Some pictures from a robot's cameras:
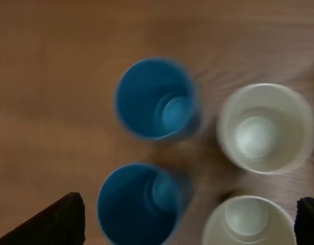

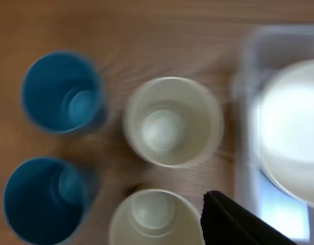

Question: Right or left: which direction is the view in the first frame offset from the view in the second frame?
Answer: Left.

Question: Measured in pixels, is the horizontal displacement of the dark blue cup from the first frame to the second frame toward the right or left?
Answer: Left.

